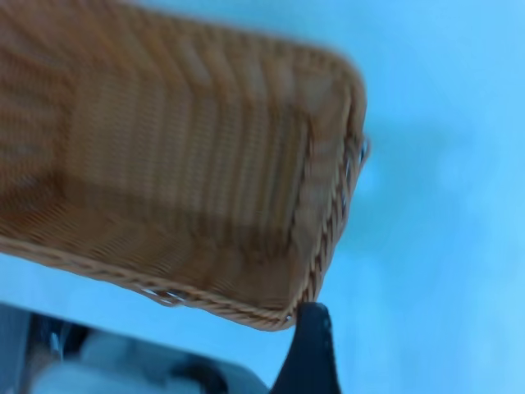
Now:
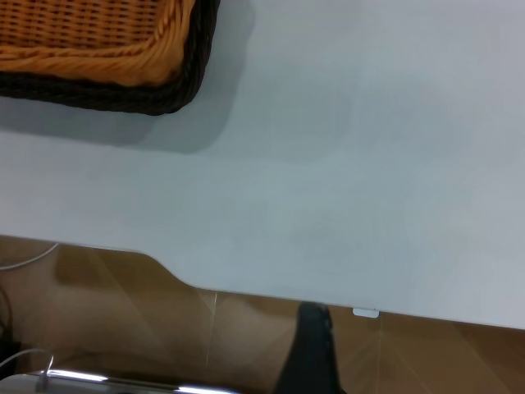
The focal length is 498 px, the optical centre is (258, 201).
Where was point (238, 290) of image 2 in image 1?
out of view
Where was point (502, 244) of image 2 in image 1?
out of view
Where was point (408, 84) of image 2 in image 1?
[496, 256]
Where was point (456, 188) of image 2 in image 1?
[521, 354]
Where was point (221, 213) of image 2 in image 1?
hidden
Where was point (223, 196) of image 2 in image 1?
hidden
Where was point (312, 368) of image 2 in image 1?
on the gripper
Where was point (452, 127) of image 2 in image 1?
out of view
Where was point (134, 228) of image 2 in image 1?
[240, 347]
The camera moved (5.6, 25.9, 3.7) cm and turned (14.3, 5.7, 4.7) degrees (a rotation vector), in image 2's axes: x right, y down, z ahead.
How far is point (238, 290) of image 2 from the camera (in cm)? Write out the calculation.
Match in image 1: out of view, so can't triangulate
Depth by eye: about 42.1 cm
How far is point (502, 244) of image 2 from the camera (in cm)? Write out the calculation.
Match in image 1: out of view, so can't triangulate
Depth by eye: about 41.5 cm
